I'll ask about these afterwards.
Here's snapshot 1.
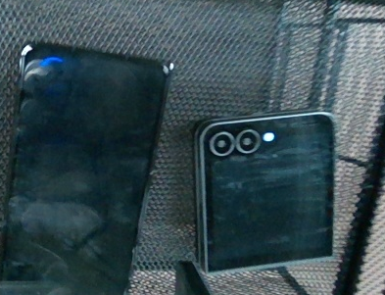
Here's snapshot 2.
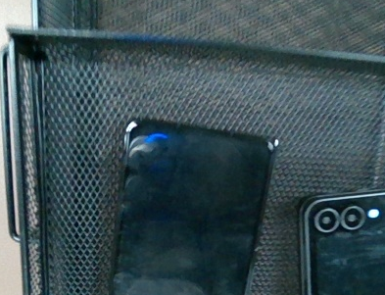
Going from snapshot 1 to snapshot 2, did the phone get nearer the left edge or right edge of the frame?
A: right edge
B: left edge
A: right edge

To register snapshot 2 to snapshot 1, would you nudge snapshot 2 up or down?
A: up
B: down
A: up

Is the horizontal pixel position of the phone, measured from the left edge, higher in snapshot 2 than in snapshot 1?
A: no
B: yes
B: yes

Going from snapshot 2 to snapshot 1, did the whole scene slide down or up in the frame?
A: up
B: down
A: up

